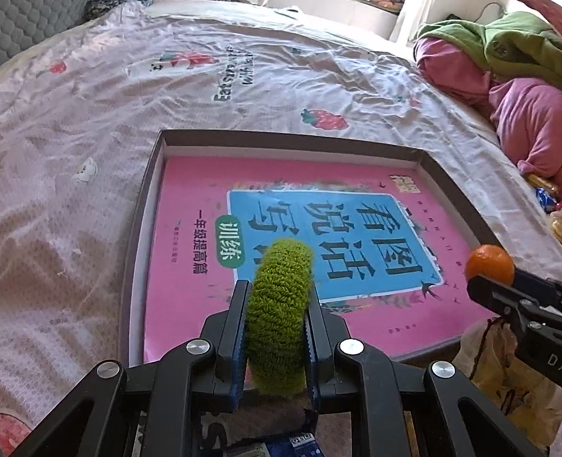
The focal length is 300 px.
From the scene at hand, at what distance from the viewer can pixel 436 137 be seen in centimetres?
45.3

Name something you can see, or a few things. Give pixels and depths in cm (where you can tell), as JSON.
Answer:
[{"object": "fuzzy green hair ring", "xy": [280, 316]}, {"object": "shallow dark-rimmed tray", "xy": [145, 190], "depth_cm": 20.1}, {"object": "pink workbook", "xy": [196, 219], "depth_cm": 22.5}, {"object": "strawberry-print bedsheet", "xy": [41, 181], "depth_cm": 19.9}]

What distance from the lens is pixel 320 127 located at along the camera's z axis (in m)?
0.377

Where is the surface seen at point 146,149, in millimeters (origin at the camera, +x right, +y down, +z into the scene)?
(-134, -78, 267)

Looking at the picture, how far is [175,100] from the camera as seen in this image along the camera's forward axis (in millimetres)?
344

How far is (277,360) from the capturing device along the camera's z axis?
0.284ft

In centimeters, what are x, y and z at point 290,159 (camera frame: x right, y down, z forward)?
(1.0, -7.1, 30.1)

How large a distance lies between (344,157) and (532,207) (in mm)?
368

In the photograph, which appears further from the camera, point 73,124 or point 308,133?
point 308,133

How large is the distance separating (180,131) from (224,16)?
94.6 cm

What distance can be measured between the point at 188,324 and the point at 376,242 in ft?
0.536

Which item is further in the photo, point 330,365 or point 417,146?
point 417,146

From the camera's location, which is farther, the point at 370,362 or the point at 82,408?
the point at 370,362

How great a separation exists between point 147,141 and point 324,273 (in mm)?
217

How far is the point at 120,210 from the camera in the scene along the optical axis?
21.1 centimetres

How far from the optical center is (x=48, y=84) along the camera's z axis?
1.021ft

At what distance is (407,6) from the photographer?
2.090m

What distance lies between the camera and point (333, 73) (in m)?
0.538
